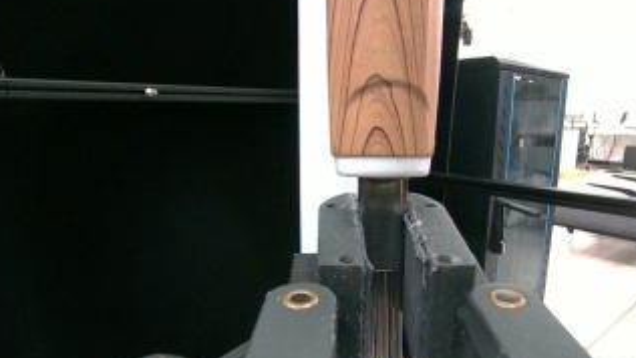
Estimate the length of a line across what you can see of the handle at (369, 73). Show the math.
Real size ≈ 2.2 cm
Opposite edges: (329, 73), (437, 73)
Size in the image = 437 - 329 = 108 px
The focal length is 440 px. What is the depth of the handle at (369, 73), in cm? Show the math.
Depth = focal length × real size / size in the image = 440 × 2.2 / 108 = 9.0 cm
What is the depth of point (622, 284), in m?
2.571
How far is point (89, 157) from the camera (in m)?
1.022
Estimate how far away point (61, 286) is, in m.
1.027
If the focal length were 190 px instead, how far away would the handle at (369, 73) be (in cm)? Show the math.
Depth = focal length × real size / size in the image = 190 × 2.2 / 108 = 3.9 cm
